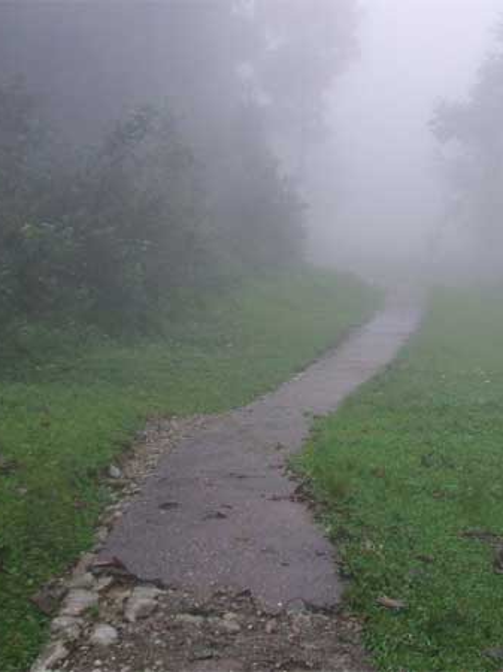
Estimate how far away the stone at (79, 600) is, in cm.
612.9
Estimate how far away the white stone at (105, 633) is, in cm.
565.0
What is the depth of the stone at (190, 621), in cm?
593.8
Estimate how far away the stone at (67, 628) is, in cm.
574.2
